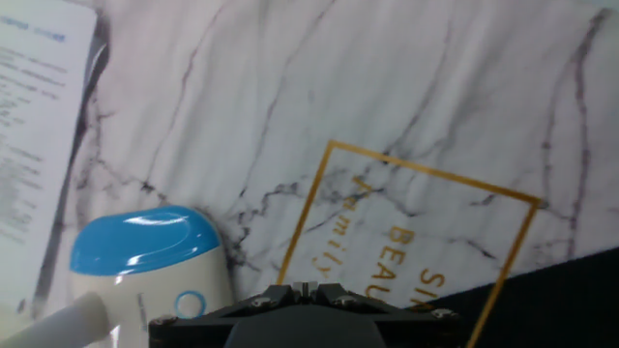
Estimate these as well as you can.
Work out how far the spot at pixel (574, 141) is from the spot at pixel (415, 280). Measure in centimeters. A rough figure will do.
16 cm
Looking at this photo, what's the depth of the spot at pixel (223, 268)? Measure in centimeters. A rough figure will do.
40 cm
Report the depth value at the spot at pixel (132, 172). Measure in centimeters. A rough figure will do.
42 cm
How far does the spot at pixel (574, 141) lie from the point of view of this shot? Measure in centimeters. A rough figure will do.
33 cm
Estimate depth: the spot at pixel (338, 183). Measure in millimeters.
378 mm
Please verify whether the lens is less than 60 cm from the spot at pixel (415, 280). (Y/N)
Y
